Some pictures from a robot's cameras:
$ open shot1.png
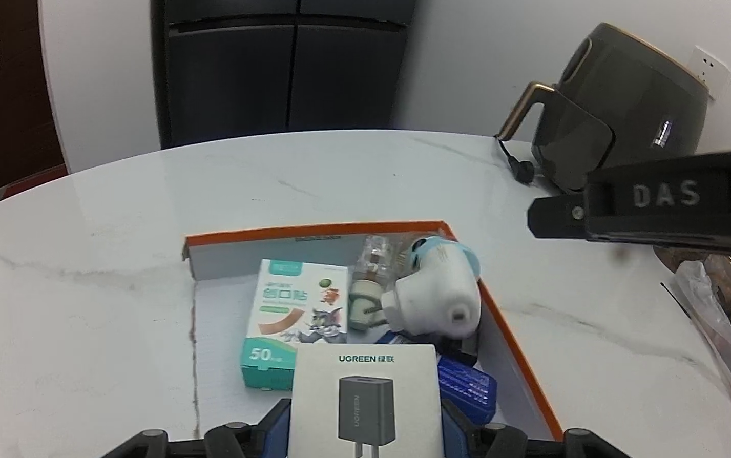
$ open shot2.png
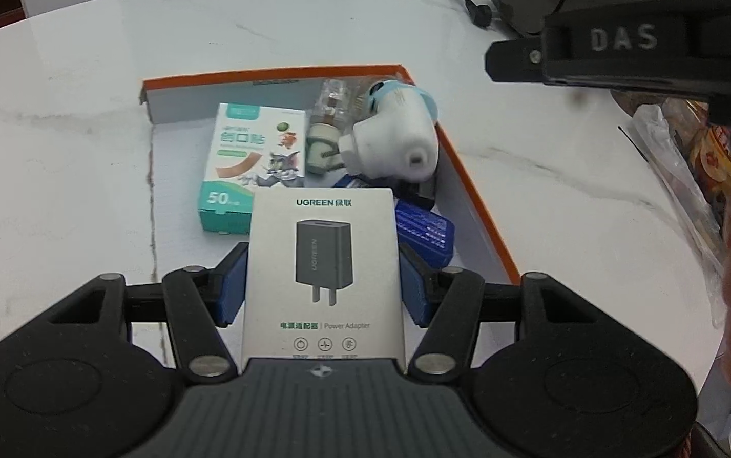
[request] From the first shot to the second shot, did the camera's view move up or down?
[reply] down
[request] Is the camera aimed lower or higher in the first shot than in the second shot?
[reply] higher
